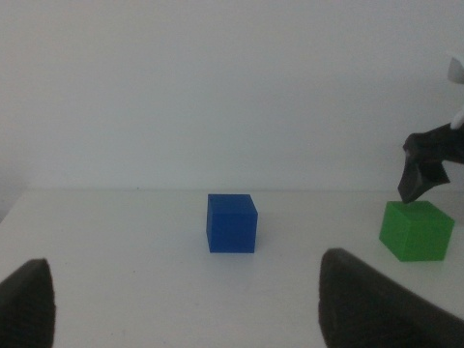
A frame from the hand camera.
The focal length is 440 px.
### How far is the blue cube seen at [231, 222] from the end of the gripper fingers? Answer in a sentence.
Right now, the blue cube seen at [231, 222] is 36.8 cm from the gripper tips.

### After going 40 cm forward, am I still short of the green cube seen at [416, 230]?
nope

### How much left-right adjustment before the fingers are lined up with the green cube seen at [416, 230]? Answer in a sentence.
The TCP must translate sideways to align with the green cube seen at [416, 230], by 25.2 cm right.

